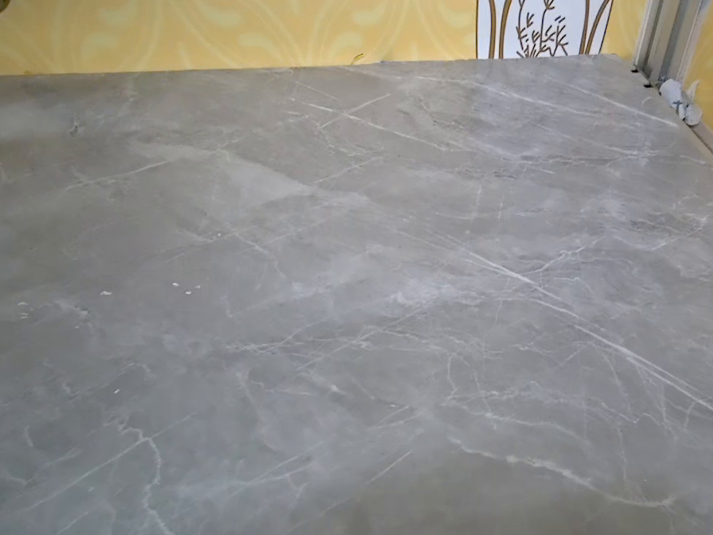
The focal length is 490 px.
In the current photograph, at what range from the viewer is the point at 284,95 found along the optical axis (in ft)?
1.320

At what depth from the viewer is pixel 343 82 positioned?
0.414 m

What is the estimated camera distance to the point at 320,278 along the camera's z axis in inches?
10.19

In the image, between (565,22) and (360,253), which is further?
(565,22)

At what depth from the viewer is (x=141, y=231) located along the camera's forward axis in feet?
0.981

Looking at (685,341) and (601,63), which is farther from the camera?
(601,63)

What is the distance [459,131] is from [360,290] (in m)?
0.161

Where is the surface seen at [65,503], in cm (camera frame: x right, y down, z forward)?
(-9.5, 7.6, 19.2)

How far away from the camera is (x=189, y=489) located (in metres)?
0.187

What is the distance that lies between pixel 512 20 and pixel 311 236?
304 millimetres

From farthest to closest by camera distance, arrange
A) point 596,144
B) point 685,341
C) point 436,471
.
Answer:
point 596,144 → point 685,341 → point 436,471

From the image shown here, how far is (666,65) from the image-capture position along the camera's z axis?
1.433 feet

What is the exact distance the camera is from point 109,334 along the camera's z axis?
0.812 ft

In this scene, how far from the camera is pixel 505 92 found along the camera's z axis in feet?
1.288

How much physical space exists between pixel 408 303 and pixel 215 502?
110mm

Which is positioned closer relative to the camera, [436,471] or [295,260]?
[436,471]

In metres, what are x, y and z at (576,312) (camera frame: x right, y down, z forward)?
(0.107, 0.020, 0.222)

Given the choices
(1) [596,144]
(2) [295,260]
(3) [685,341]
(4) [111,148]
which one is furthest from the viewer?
(4) [111,148]

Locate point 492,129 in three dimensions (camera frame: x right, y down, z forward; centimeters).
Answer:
(10.0, -9.2, 35.3)

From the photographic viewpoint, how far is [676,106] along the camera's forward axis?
1.342ft

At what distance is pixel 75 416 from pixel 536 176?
260 mm

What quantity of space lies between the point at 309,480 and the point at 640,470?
0.124 metres

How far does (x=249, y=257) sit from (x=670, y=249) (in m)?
0.227
